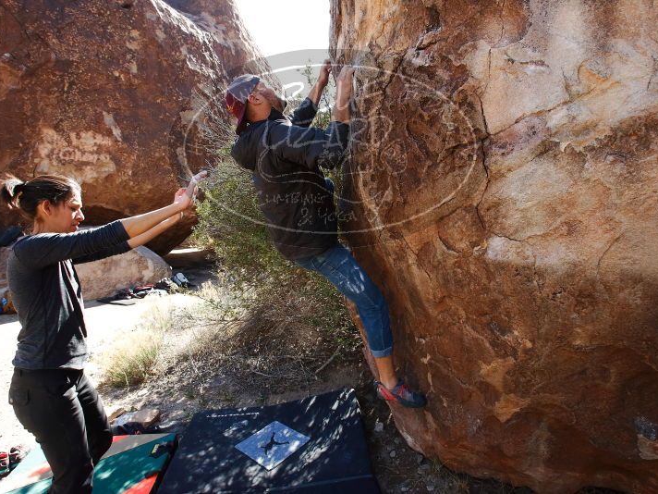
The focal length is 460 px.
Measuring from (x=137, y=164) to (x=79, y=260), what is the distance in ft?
23.3

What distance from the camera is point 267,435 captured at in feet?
10.0

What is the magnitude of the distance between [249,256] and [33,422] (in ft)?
8.10

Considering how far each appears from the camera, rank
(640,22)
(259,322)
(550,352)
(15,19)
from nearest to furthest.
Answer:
(640,22), (550,352), (259,322), (15,19)

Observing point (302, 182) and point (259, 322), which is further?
point (259, 322)

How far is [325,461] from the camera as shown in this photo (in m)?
2.71

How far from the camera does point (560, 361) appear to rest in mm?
1842

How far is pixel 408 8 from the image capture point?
2019 millimetres

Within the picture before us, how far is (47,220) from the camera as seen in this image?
2060mm

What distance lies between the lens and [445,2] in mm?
1866

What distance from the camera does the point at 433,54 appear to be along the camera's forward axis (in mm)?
1899

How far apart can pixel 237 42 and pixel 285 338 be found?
943 cm

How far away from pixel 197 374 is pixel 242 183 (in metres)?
1.79

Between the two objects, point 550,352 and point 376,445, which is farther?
point 376,445

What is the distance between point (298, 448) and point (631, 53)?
261 centimetres

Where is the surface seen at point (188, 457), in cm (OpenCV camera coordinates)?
(-88, 131, 288)

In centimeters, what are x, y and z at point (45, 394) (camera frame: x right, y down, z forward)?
(-120, 62, 196)

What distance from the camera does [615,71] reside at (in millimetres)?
1526

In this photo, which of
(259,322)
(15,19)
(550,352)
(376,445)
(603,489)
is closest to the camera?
(550,352)

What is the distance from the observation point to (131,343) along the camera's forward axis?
4760 mm

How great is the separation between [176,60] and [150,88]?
0.90 m

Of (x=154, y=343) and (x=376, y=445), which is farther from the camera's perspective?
(x=154, y=343)

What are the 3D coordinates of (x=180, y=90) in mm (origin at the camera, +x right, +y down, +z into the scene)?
(-3058, -3229, 9548)
